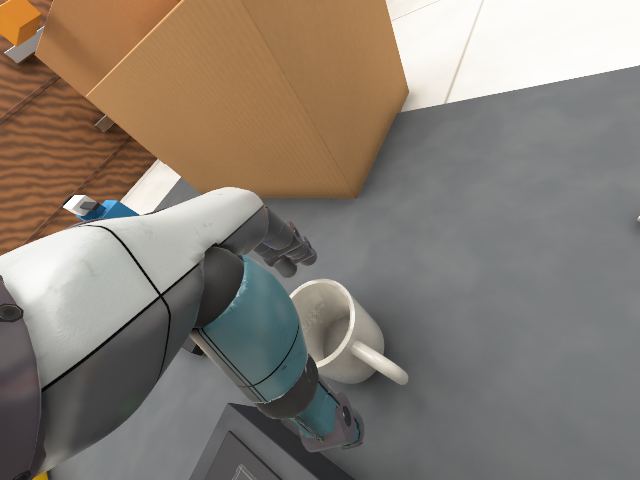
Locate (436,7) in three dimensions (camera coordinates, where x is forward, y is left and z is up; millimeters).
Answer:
(679, -299, 596)

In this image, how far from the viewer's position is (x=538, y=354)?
0.690ft

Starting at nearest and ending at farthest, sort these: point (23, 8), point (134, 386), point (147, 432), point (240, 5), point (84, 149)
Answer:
point (134, 386)
point (240, 5)
point (147, 432)
point (23, 8)
point (84, 149)

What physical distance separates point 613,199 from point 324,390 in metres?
0.313

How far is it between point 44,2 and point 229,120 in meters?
1.168

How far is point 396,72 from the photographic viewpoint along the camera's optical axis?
1.540 feet

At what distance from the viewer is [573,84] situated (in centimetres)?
33.5

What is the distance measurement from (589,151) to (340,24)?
32.0cm

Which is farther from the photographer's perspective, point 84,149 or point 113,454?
point 84,149

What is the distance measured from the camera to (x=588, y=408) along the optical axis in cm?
18.2

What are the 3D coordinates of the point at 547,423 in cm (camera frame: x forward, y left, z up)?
(18.8, -16.1, -13.0)

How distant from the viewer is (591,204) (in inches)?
9.87

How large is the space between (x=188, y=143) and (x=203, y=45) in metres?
0.236

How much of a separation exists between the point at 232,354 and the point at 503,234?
0.290 metres

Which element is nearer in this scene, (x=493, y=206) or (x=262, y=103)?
(x=493, y=206)

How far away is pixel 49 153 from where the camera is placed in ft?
3.140

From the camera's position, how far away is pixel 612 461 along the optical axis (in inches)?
6.53

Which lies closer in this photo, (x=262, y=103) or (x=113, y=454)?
(x=262, y=103)

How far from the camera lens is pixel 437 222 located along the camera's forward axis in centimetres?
32.0

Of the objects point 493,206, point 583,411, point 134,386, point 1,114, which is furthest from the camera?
point 1,114

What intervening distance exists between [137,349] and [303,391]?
6.9 centimetres

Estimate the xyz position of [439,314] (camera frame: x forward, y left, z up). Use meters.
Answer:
(0.262, -0.118, -0.074)

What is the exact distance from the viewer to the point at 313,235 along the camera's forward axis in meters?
0.414
